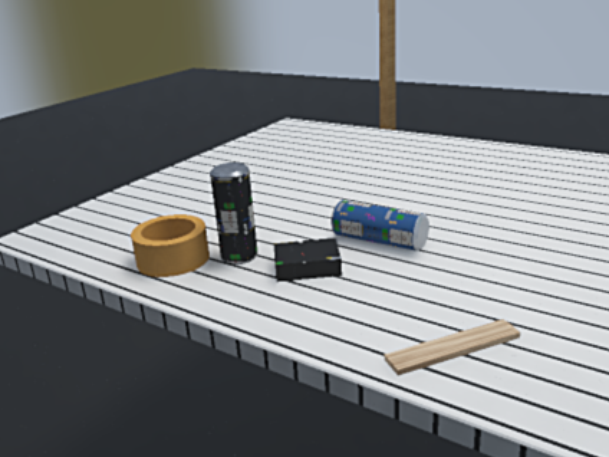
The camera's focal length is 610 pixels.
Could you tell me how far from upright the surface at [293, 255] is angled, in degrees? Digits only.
89

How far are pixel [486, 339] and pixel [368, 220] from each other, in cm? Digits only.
26.8

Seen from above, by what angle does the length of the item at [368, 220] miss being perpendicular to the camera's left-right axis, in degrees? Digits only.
57

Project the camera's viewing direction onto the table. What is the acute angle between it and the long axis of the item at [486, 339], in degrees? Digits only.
70

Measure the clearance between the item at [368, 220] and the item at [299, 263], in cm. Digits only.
3.6

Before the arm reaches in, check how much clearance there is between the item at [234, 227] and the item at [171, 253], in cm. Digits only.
1.7

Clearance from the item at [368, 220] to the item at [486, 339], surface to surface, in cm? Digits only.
18.4

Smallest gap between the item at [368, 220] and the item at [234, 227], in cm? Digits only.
11.1

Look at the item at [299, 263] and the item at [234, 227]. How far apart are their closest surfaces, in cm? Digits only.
2.6

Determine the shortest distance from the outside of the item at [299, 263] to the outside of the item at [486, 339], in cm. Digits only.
18.1

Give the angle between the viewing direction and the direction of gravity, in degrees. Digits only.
65

